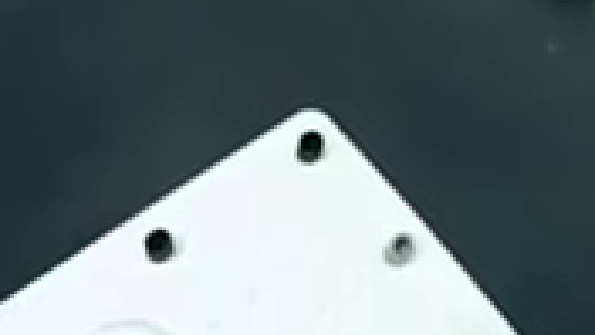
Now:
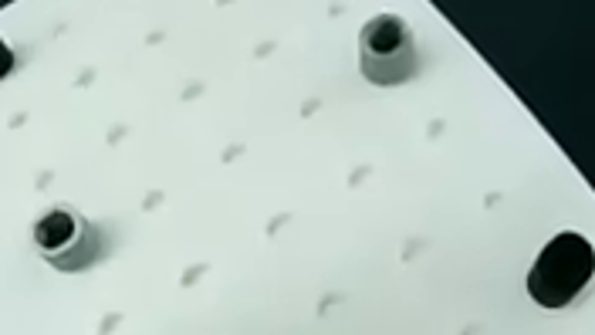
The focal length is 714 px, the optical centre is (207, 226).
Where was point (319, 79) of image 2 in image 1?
[363, 264]
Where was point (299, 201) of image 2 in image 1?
[361, 332]
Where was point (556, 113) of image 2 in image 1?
[478, 272]
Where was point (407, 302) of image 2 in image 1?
out of view
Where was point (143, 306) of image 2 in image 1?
out of view
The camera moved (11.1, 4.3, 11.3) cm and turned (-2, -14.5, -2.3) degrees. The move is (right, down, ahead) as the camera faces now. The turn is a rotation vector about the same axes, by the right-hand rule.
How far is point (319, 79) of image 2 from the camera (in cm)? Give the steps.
Same point in image 1: (363, 264)
Lens distortion: small
With the camera's turn undone = (363, 264) rotated by (2, 14.5, 2.3) degrees = (566, 252)
Disparity in x = 566 − 319 = 247 px
Pixels from centre = 566 − 207 = 359 px
Depth = (focal length × move right − pixels from centre × move ahead) / disparity = (714 × 11.1 − 359 × 11.3) / 247 = (7925.4 − 4056.7) / 247 = 3868.7 / 247 = 15.7 cm
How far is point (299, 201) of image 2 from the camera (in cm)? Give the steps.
Same point in image 1: (361, 332)
Lens distortion: small
With the camera's turn undone = (361, 332) rotated by (2, 14.5, 2.3) degrees = (560, 326)
Disparity in x = 560 − 299 = 261 px
Pixels from centre = 560 − 207 = 353 px
Depth = (focal length × move right − pixels from centre × move ahead) / disparity = (714 × 11.1 − 353 × 11.3) / 261 = (7925.4 − 3988.9) / 261 = 3936.5 / 261 = 15.1 cm
